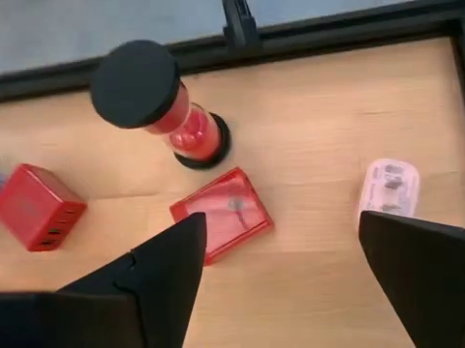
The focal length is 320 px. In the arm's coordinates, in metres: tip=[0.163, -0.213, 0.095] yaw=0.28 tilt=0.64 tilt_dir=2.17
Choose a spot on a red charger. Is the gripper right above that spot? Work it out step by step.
Red charger: at (38, 207)
Where the gripper would land: (308, 238)
Offset right in the image ≈ -0.197 m
Offset up in the image ≈ 0.022 m
Image right, in the arm's axes = (cos(yaw), sin(yaw)) = (cos(0.28), sin(0.28)) = (0.961, 0.276)
Image up, in the arm's axes = (-sin(yaw), cos(yaw)) = (-0.276, 0.961)
Move = offset right × image right + offset up × image up = -0.197 × (0.961, 0.276) + 0.022 × (-0.276, 0.961) = (-0.195, -0.033) m
New position = tip + move = (0.163, -0.213) + (-0.195, -0.033) = (-0.032, -0.246) m
Distance to move = √((-0.195)² + (-0.033)²) = 0.198 m
Lined up (within 0.02 m)? 0.198 ≥ 0.02, so no
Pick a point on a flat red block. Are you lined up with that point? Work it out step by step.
Flat red block: at (222, 215)
Where the gripper would land: (308, 238)
Offset right in the image ≈ -0.053 m
Offset up in the image ≈ 0.014 m
Image right, in the arm's axes = (cos(yaw), sin(yaw)) = (cos(0.28), sin(0.28)) = (0.961, 0.276)
Image up, in the arm's axes = (-sin(yaw), cos(yaw)) = (-0.276, 0.961)
Move = offset right × image right + offset up × image up = -0.053 × (0.961, 0.276) + 0.014 × (-0.276, 0.961) = (-0.055, -0.001) m
New position = tip + move = (0.163, -0.213) + (-0.055, -0.001) = (0.108, -0.214) m
Distance to move = √((-0.055)² + (-0.001)²) = 0.055 m
Lined up (within 0.02 m)? 0.055 ≥ 0.02, so no
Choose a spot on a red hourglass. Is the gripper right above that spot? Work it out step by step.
Red hourglass: at (159, 106)
Where the gripper would land: (308, 238)
Offset right in the image ≈ -0.059 m
Offset up in the image ≈ 0.056 m
Image right, in the arm's axes = (cos(yaw), sin(yaw)) = (cos(0.28), sin(0.28)) = (0.961, 0.276)
Image up, in the arm's axes = (-sin(yaw), cos(yaw)) = (-0.276, 0.961)
Move = offset right × image right + offset up × image up = -0.059 × (0.961, 0.276) + 0.056 × (-0.276, 0.961) = (-0.072, 0.038) m
New position = tip + move = (0.163, -0.213) + (-0.072, 0.038) = (0.091, -0.175) m
Distance to move = √((-0.072)² + 0.038²) = 0.081 m
Lined up (within 0.02 m)? 0.081 ≥ 0.02, so no
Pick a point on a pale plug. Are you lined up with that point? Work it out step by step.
Pale plug: at (389, 189)
Where the gripper would land: (308, 238)
Offset right in the image ≈ 0.048 m
Offset up in the image ≈ 0.025 m
Image right, in the arm's axes = (cos(yaw), sin(yaw)) = (cos(0.28), sin(0.28)) = (0.961, 0.276)
Image up, in the arm's axes = (-sin(yaw), cos(yaw)) = (-0.276, 0.961)
Move = offset right × image right + offset up × image up = 0.048 × (0.961, 0.276) + 0.025 × (-0.276, 0.961) = (0.039, 0.037) m
New position = tip + move = (0.163, -0.213) + (0.039, 0.037) = (0.202, -0.176) m
Distance to move = √(0.039² + 0.037²) = 0.054 m
Lined up (within 0.02 m)? 0.054 ≥ 0.02, so no
